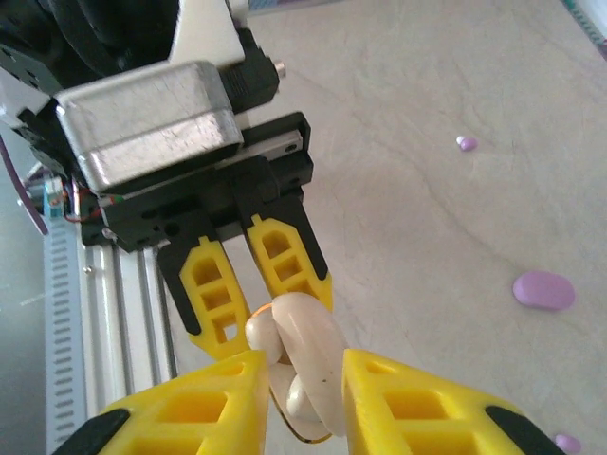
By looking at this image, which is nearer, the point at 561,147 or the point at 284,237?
the point at 284,237

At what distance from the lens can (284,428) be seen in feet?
1.252

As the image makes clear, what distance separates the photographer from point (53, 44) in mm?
200

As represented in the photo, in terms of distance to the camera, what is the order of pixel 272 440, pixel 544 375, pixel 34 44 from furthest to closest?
pixel 544 375
pixel 272 440
pixel 34 44

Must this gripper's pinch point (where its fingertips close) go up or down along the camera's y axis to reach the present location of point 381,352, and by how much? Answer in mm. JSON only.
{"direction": "down", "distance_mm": 101}

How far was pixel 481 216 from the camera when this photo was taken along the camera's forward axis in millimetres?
472

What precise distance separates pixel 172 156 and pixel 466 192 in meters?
0.464

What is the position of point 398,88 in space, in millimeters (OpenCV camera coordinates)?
(147, -207, 548)

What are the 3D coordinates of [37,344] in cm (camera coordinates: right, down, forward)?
(-29.2, 12.9, 41.2)

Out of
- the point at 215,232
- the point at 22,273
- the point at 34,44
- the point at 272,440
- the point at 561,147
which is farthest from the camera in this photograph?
the point at 561,147

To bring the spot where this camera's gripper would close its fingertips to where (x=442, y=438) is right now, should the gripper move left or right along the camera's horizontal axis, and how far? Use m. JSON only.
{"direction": "right", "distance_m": 0.021}

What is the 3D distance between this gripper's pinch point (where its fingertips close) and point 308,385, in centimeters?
3.1

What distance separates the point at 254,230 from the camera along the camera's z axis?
6.41 inches

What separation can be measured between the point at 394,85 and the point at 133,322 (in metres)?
0.476

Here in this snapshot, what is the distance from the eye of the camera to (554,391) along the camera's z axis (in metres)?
0.397

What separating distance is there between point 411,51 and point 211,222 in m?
0.536

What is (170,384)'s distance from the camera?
0.072m

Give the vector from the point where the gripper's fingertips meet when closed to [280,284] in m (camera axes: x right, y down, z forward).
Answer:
(-0.010, -0.011, 0.068)

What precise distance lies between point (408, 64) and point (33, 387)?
63.9cm

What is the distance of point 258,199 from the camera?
16.7 cm

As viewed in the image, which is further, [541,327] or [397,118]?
[397,118]

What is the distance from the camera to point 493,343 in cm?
41.4

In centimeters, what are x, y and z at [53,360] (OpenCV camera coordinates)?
(-27.0, 14.5, 40.6)

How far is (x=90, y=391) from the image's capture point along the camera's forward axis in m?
0.393

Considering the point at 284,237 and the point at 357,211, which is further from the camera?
the point at 357,211

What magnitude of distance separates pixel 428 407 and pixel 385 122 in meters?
0.499

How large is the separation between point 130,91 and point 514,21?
2.336 ft
